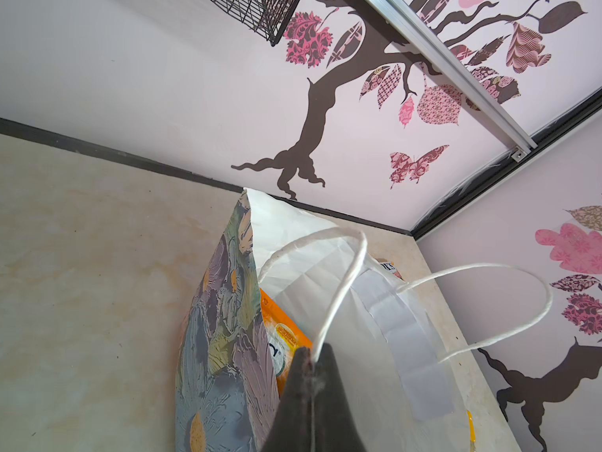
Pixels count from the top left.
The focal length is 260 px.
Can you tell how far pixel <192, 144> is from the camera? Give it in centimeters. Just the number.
53

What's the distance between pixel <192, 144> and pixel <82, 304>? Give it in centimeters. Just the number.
31

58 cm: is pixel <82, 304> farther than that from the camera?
No

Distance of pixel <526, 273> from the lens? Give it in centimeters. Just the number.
72

